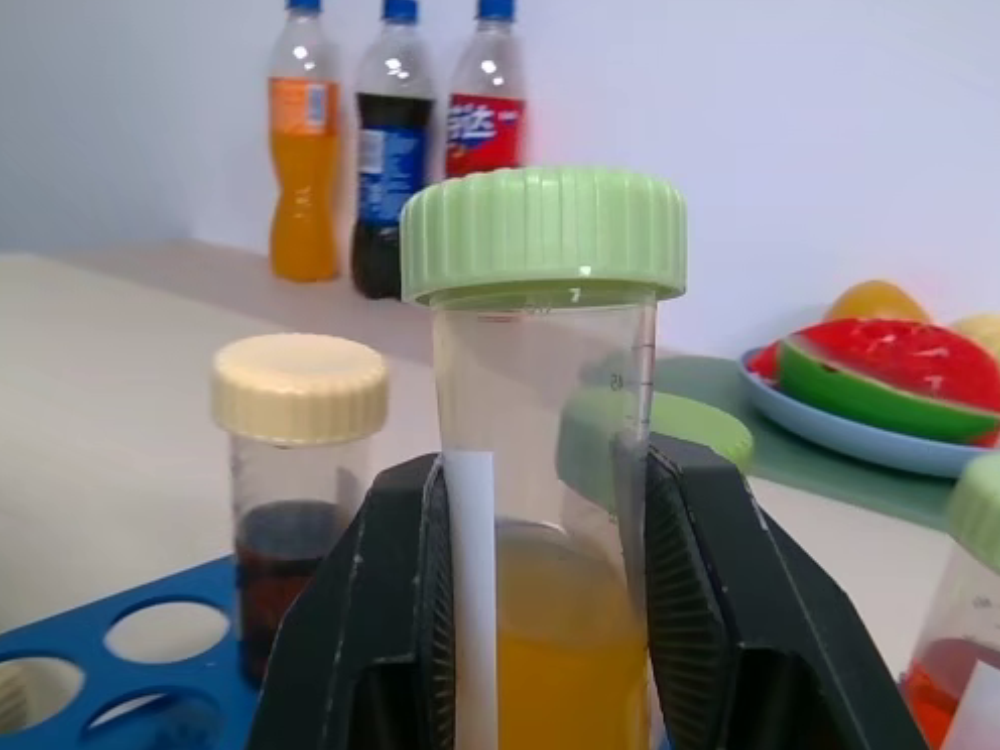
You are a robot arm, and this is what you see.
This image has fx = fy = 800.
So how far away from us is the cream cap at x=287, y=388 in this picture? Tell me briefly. The camera is separated from the cream cap at x=287, y=388 by 0.137 metres.
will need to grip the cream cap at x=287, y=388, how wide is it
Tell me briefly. The cream cap at x=287, y=388 is roughly 0.031 metres across.
